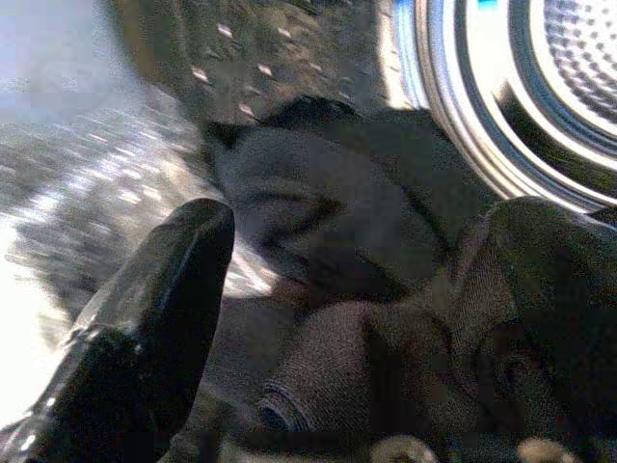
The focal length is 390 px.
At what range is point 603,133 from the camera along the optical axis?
423mm

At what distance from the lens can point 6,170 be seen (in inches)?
5.11

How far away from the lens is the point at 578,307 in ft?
0.23

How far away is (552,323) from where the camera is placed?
7.9 centimetres

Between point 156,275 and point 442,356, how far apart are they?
0.07 metres

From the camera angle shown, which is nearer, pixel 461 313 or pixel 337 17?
pixel 461 313

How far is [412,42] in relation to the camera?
462 millimetres

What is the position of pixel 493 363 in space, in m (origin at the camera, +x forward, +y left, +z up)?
(0.090, -0.042, -0.031)

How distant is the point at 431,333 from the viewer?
0.10 m

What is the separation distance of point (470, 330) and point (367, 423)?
0.04m

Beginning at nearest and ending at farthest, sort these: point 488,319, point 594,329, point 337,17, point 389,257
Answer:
point 594,329
point 488,319
point 389,257
point 337,17

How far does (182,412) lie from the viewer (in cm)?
6.8

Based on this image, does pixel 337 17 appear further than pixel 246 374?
Yes

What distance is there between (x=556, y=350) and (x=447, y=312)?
0.097 feet

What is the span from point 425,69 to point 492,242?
417 millimetres

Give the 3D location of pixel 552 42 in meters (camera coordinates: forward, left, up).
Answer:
(0.419, -0.262, 0.198)

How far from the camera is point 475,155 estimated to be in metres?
0.47

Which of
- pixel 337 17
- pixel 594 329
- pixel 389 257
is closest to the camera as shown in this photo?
pixel 594 329

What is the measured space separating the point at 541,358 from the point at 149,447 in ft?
0.25

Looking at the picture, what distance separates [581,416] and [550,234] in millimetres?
33

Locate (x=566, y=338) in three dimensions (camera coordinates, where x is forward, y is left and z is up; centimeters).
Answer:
(7.4, -4.9, -2.1)

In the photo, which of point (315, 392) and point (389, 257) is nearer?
point (315, 392)

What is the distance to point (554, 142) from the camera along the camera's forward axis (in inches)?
17.34
